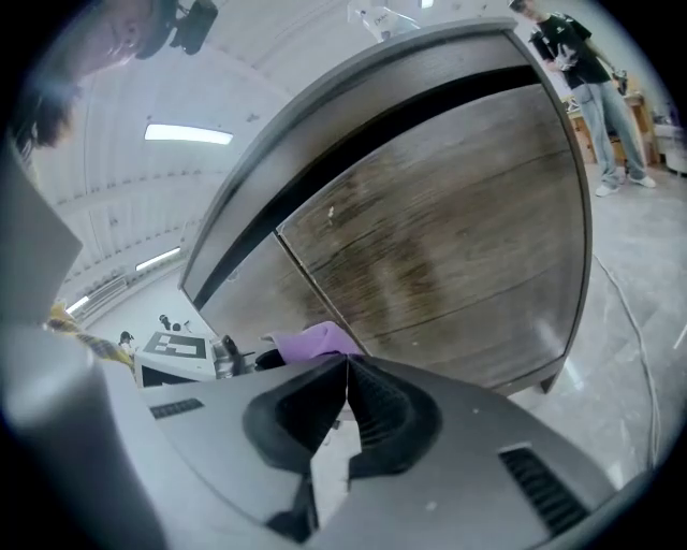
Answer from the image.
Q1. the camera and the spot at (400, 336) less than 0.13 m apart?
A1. nope

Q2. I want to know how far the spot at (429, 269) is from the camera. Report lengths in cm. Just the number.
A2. 16.8

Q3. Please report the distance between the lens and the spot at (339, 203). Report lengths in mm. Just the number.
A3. 162

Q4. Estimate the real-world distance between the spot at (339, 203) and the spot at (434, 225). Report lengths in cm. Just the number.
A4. 9.9

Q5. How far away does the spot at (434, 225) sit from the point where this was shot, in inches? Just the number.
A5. 5.8

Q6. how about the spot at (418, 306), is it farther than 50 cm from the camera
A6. nope

